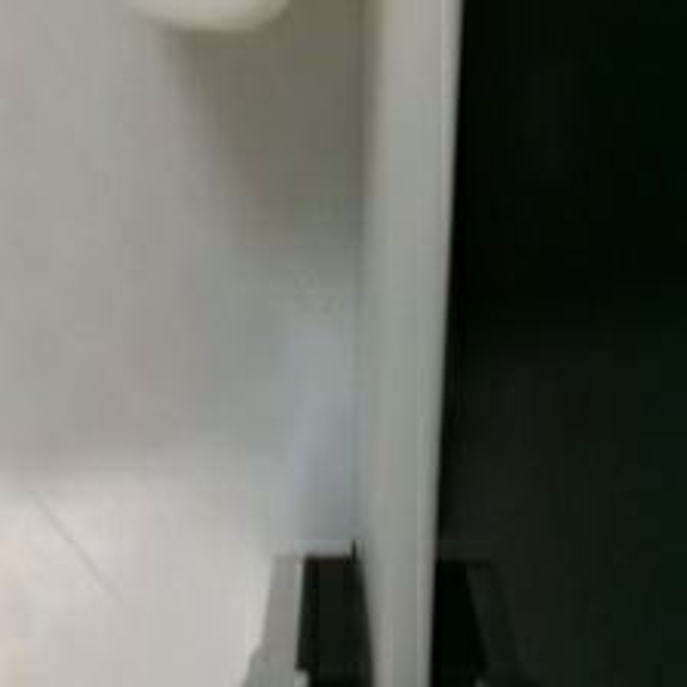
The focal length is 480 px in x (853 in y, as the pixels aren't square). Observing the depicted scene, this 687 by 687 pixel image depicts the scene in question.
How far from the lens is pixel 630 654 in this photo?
109 mm

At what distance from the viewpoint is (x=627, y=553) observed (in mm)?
104

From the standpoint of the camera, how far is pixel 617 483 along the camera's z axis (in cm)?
10.1
